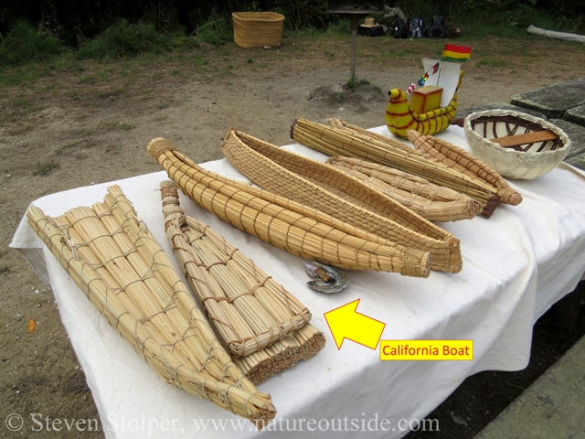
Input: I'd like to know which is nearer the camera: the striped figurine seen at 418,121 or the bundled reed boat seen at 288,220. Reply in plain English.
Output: For the striped figurine seen at 418,121 versus the bundled reed boat seen at 288,220, closer to the camera is the bundled reed boat.
